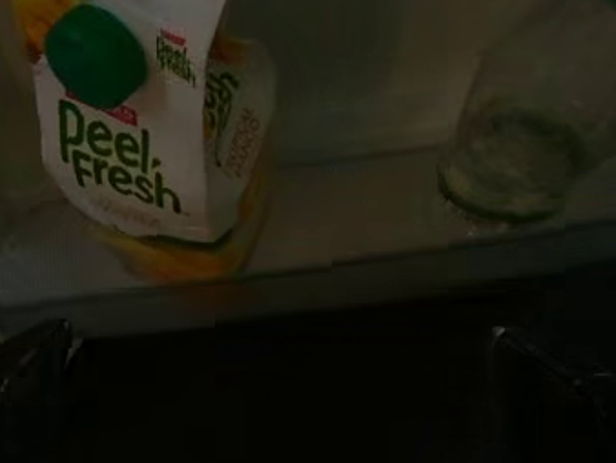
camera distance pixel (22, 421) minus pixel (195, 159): -12.9 cm
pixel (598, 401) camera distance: 8.4 cm
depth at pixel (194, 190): 22.4 cm
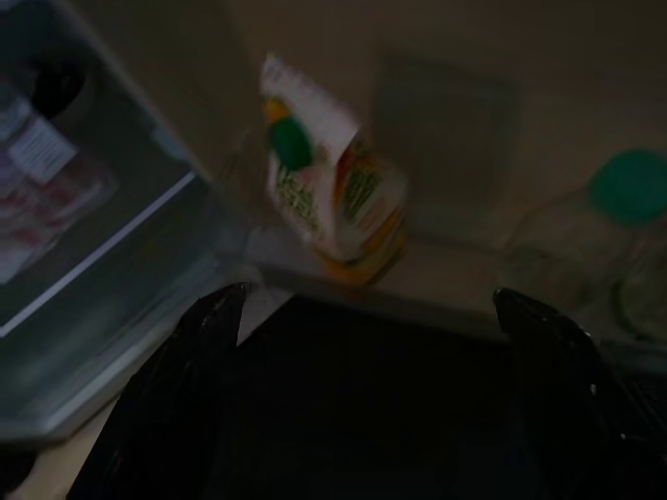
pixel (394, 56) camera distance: 23.0 cm
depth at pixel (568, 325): 8.5 cm
